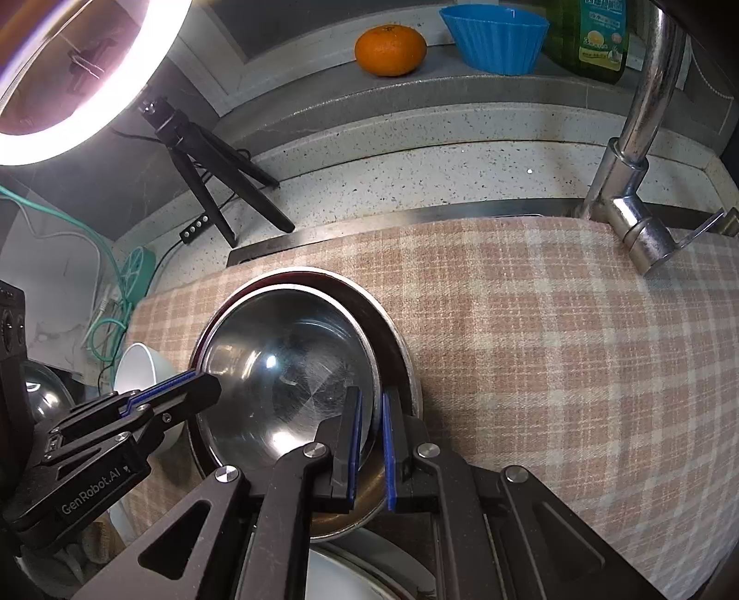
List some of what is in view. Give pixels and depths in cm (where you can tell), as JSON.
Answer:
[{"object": "white bowl", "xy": [139, 369], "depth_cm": 21.7}, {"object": "chrome faucet", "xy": [638, 139]}, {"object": "larger steel bowl", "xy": [396, 341], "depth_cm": 12.2}]

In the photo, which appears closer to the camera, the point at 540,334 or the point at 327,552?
the point at 327,552

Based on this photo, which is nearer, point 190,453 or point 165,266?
point 190,453

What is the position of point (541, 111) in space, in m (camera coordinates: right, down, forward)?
(0.185, -0.226, 0.204)

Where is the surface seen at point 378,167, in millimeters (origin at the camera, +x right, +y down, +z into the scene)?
(9, -174, 292)

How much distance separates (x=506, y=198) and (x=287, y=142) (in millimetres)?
255

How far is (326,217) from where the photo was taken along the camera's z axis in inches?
11.43

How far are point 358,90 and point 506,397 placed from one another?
1.023 ft

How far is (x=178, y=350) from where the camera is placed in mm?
262

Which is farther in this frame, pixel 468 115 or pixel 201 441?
pixel 468 115

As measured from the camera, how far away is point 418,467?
74mm

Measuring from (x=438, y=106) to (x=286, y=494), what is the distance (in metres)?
0.34

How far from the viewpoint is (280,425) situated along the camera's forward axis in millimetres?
156

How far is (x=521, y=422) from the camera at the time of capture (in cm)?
15.5

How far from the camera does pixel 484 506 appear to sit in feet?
0.20

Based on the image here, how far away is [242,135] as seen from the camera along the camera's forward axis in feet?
0.89

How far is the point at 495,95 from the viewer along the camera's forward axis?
0.21m

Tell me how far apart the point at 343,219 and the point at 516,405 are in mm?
234
